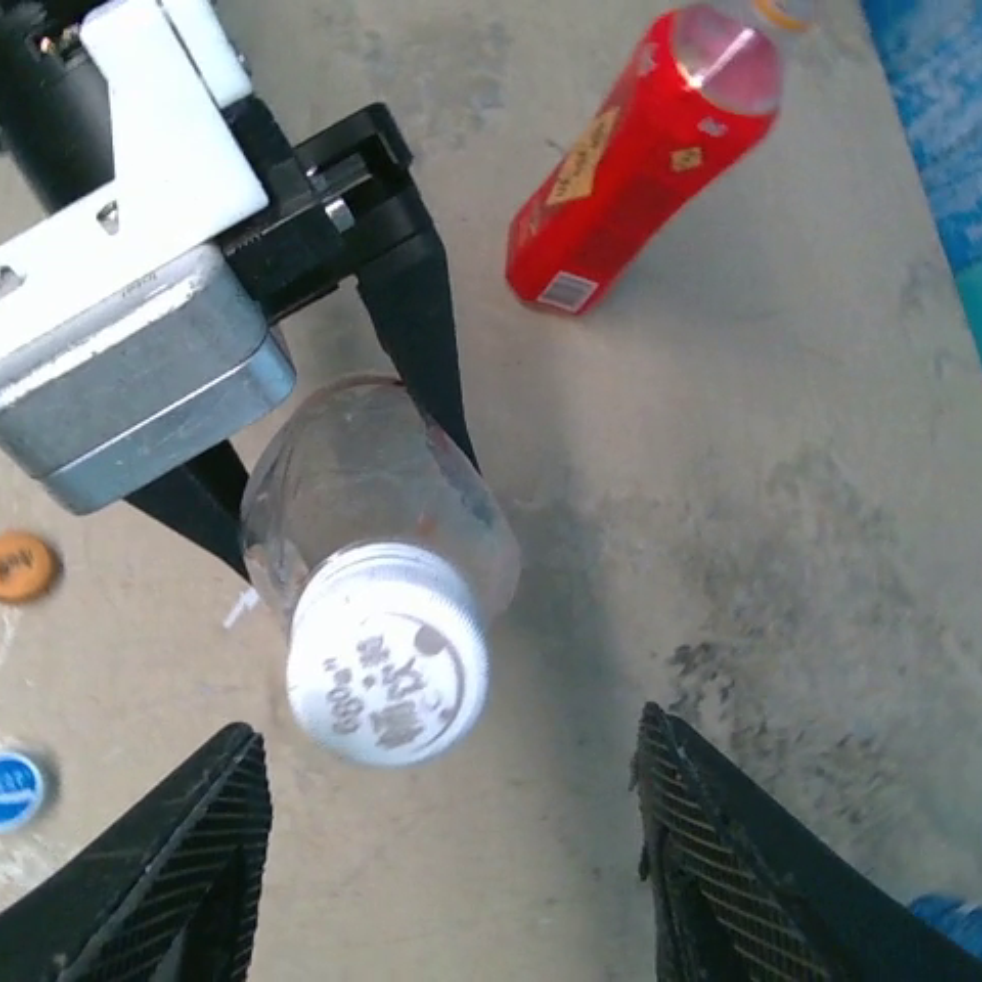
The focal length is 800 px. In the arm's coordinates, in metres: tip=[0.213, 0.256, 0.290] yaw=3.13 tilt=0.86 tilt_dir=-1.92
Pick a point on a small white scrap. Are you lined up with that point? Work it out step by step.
Small white scrap: at (240, 606)
Spot straight below the gripper: (395, 757)
Offset right in the image ≈ 0.003 m
Offset up in the image ≈ 0.065 m
Image right, in the arm's axes = (cos(yaw), sin(yaw)) = (cos(3.13), sin(3.13)) = (-1.000, 0.012)
Image up, in the arm's axes = (-sin(yaw), cos(yaw)) = (-0.012, -1.000)
Move = offset right × image right + offset up × image up = 0.003 × (-1.000, 0.012) + 0.065 × (-0.012, -1.000) = (-0.004, -0.065) m
Target = tip + move = (0.213, 0.256) + (-0.004, -0.065) = (0.209, 0.191) m
Distance to move = √((-0.004)² + (-0.065)²) = 0.065 m
Lined up (within 0.02 m)? 0.065 ≥ 0.02, so no
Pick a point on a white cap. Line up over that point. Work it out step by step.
White cap: at (389, 663)
Spot straight below the gripper: (395, 757)
Offset right in the image ≈ -0.002 m
Offset up in the image ≈ 0.013 m
Image right, in the arm's axes = (cos(yaw), sin(yaw)) = (cos(3.13), sin(3.13)) = (-1.000, 0.012)
Image up, in the arm's axes = (-sin(yaw), cos(yaw)) = (-0.012, -1.000)
Move = offset right × image right + offset up × image up = -0.002 × (-1.000, 0.012) + 0.013 × (-0.012, -1.000) = (0.002, -0.013) m
Target = tip + move = (0.213, 0.256) + (0.002, -0.013) = (0.215, 0.243) m
Distance to move = √(0.002² + (-0.013)²) = 0.013 m
Already lined up (within 0.02 m)? 0.013 < 0.02, so yes
